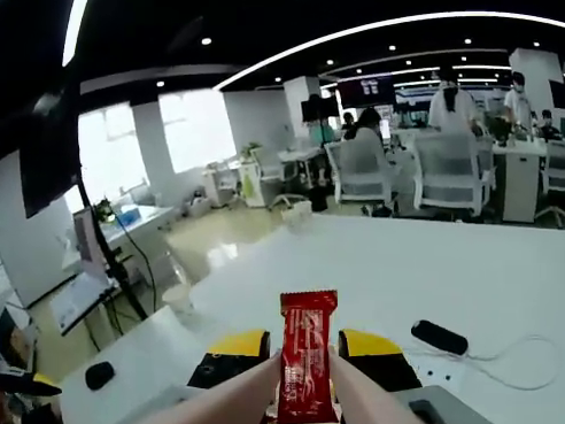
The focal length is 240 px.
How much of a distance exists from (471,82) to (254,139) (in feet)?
18.287

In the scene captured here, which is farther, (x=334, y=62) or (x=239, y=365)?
(x=334, y=62)

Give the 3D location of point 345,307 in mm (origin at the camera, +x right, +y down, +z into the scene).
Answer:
(135, 210, 492)

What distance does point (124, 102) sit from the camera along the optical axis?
11.929 ft

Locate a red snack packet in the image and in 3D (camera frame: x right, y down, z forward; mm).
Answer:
(307,370), at (9, 68, 88)

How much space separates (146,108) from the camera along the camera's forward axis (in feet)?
13.105

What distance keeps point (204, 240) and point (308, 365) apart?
10.849 feet

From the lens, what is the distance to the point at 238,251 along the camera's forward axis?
8.726 feet

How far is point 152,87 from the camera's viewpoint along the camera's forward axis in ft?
13.030

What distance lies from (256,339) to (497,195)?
2.790 meters

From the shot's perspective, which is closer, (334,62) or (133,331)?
(133,331)

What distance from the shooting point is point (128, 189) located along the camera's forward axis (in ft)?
12.742

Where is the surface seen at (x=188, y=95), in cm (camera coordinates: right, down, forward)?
(-208.2, -251.5, 459.8)

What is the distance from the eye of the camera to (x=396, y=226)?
2.550 feet

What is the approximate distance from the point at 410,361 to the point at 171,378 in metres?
0.461

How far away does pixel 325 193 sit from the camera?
3.762 metres

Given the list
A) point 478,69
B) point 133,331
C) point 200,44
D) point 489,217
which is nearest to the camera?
point 133,331

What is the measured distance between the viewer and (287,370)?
0.294ft
